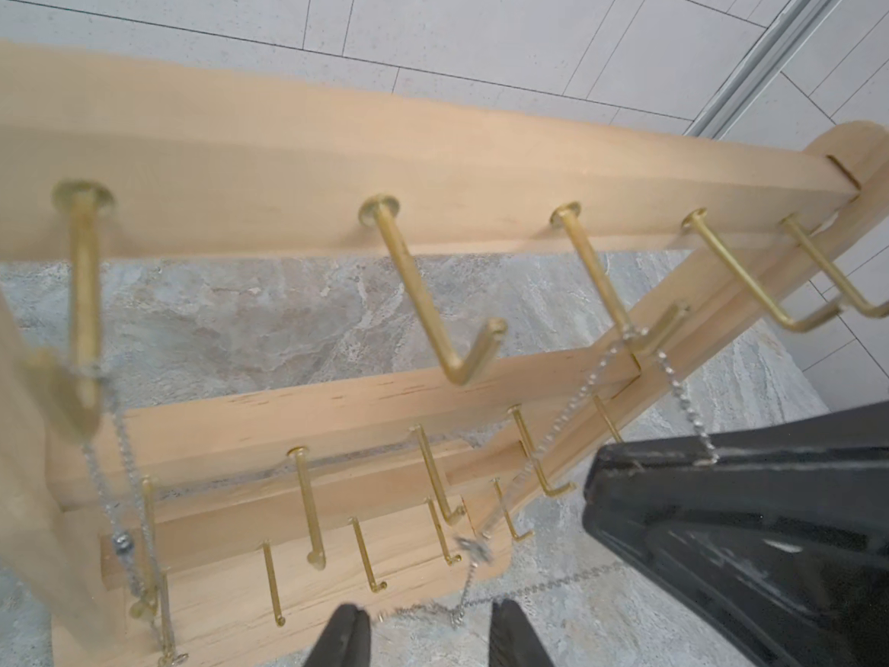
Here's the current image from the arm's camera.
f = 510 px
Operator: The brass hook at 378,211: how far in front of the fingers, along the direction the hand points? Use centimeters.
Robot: 1.5 centimeters
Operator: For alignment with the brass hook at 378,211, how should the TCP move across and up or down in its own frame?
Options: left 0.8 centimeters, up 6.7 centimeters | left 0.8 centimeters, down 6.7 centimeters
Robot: left 0.8 centimeters, up 6.7 centimeters
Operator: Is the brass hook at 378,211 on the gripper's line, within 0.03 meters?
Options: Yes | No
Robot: No
